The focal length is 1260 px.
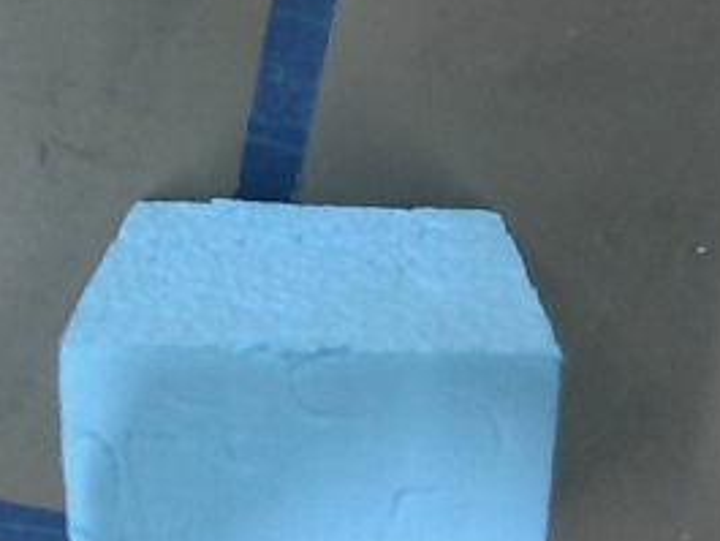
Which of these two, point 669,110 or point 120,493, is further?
point 669,110

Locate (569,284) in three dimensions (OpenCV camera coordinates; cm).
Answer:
(3.4, 0.2, 21.0)

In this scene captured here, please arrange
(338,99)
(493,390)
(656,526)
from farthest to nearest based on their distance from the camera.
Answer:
1. (656,526)
2. (338,99)
3. (493,390)

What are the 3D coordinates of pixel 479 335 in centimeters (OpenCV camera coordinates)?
(1.4, 0.8, 15.5)

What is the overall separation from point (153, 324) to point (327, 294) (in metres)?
0.024

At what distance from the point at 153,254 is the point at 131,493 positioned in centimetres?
3.8

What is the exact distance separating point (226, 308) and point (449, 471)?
34 mm

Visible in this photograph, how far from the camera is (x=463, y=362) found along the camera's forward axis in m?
0.151

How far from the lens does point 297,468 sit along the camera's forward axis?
15.5cm

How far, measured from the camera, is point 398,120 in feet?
0.659

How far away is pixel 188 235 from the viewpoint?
187 mm

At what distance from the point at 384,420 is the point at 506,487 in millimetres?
17

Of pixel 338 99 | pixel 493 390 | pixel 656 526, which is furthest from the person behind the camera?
pixel 656 526

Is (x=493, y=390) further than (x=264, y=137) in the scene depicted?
No

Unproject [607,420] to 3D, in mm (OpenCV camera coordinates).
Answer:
(42, 25, 219)

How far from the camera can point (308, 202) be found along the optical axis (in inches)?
8.08

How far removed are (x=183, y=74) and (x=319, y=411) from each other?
7.0 cm

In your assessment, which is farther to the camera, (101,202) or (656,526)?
(656,526)

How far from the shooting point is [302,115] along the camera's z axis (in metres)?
0.200

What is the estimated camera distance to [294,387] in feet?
0.497

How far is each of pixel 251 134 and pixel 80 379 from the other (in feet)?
0.209

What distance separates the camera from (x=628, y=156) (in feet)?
0.666

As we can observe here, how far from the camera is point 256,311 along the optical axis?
160mm
